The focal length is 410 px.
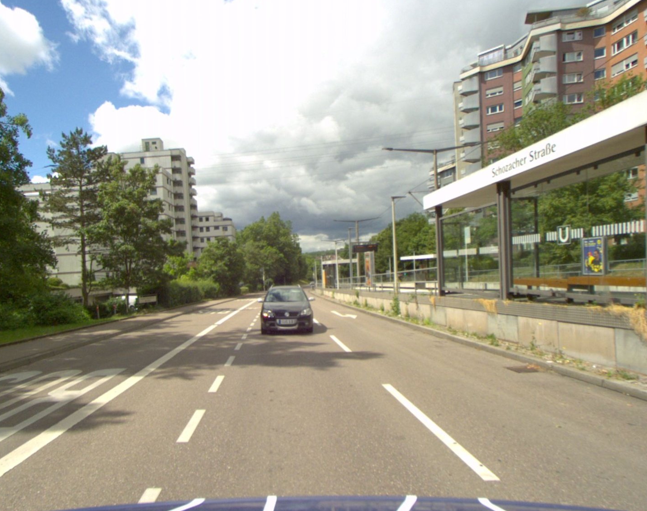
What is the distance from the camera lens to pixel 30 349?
33.1 ft

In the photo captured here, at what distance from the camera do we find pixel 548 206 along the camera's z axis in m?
36.0

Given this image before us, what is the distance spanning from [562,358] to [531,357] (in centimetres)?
72

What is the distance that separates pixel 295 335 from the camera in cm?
1296

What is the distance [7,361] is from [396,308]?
13274 mm

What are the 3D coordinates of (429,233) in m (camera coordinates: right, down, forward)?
(14.87, -2.98, 63.62)

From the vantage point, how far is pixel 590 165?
7746 mm

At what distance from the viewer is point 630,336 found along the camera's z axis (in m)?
6.19

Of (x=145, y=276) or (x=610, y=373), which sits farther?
(x=145, y=276)

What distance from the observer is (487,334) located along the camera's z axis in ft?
32.9

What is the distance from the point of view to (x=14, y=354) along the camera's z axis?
9355 mm

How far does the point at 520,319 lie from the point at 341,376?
12.9 ft

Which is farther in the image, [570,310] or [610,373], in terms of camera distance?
[570,310]

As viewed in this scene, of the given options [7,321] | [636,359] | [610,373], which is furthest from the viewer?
[7,321]

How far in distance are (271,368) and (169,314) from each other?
1698 centimetres

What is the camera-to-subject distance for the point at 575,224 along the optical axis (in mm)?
33543

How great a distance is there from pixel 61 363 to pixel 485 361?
9.42 metres

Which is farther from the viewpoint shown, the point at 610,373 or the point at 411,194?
the point at 411,194

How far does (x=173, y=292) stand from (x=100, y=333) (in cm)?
1447

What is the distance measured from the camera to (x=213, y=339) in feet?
41.1

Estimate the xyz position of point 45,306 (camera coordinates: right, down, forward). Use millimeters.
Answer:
(-12933, 2339, 17434)

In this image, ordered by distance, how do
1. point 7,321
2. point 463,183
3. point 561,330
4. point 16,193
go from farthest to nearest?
point 16,193 → point 7,321 → point 463,183 → point 561,330

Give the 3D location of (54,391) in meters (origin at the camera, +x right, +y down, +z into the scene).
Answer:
(-4.65, 2.31, 6.36)
